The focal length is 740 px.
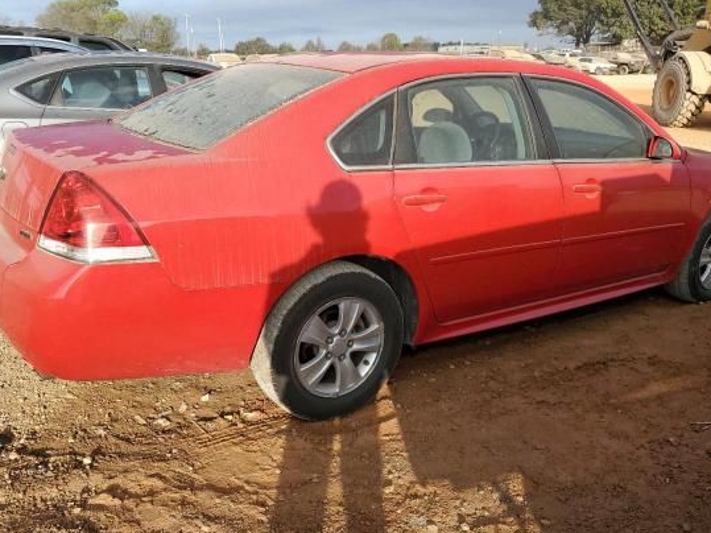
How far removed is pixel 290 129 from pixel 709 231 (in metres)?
3.09

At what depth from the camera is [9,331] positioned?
117 inches

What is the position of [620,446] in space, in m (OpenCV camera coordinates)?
(1.16, 0.79, 3.23)

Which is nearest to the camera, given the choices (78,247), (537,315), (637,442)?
(78,247)

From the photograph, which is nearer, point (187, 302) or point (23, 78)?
point (187, 302)

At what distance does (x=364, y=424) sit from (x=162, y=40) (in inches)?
2147

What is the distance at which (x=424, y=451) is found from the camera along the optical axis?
3153 millimetres

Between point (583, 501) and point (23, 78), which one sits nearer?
point (583, 501)

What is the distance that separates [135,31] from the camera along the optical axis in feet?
181

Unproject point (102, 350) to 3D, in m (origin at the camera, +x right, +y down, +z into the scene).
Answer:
(-0.96, 0.32, 2.83)

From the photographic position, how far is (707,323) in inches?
183

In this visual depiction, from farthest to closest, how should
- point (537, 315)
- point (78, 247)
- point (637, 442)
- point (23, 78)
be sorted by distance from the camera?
point (23, 78) > point (537, 315) > point (637, 442) > point (78, 247)

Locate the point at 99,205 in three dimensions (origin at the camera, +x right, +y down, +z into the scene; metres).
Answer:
(-0.93, -0.22, 2.72)

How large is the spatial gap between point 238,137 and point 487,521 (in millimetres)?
1814

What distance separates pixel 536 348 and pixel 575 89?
1476mm

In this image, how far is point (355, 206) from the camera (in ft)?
10.4

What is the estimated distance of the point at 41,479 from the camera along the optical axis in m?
2.89

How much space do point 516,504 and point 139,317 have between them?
160 centimetres

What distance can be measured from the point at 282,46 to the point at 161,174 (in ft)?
181

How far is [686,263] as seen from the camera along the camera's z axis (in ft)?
15.8

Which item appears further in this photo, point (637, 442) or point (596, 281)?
point (596, 281)

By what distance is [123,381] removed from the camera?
12.3 feet

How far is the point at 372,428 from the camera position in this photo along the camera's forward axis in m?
3.34
